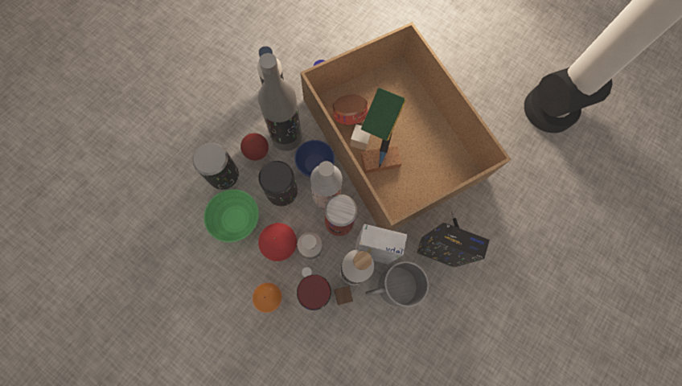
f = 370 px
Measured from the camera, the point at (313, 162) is 896 millimeters away.
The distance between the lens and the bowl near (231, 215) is 852 millimeters.
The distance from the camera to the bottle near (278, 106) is 716 millimeters.
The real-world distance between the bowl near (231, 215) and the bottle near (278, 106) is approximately 290 millimeters.
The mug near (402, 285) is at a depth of 821 millimeters.
